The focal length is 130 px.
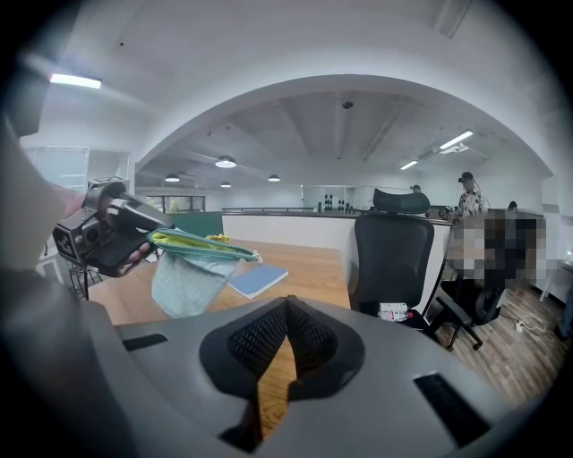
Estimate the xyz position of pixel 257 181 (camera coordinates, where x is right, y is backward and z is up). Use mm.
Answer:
(-1337, -5546, 2102)

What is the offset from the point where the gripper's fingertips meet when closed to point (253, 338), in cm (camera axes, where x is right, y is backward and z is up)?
(-1.4, 3.9, -1.2)

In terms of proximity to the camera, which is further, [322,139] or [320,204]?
[320,204]

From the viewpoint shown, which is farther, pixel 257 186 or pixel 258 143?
pixel 257 186

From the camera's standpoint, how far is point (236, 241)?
103.4 cm

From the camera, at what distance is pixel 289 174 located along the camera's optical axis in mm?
5399

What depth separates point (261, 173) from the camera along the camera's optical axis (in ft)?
17.891

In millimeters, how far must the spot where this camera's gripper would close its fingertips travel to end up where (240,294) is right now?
376

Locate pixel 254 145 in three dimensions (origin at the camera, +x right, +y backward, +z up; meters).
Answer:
(-1.069, -3.809, 2.679)

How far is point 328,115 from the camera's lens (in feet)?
8.576

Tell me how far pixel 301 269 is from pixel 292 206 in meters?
5.269

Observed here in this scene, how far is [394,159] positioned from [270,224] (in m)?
5.795

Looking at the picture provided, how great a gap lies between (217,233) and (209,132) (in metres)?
3.202

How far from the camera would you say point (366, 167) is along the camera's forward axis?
183.41 inches

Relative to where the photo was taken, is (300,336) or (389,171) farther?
(389,171)

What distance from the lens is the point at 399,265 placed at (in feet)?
2.068

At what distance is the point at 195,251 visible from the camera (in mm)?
166

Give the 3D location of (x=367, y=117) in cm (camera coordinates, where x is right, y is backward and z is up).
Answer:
(189.7, -242.5, 271.1)

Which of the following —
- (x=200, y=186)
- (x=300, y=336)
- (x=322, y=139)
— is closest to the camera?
(x=300, y=336)

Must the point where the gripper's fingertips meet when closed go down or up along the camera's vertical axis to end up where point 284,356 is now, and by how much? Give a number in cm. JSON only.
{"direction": "down", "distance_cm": 20.0}

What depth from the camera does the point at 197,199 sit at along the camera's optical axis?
5.380m

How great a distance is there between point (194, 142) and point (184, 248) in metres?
4.533

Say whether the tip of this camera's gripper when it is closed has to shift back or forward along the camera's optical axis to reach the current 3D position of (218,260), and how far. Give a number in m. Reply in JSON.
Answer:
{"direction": "forward", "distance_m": 0.080}

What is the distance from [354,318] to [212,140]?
4560mm

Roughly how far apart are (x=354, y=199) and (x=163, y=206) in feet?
25.485

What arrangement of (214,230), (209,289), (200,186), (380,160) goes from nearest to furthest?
1. (209,289)
2. (214,230)
3. (380,160)
4. (200,186)

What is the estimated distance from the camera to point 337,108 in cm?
232.4
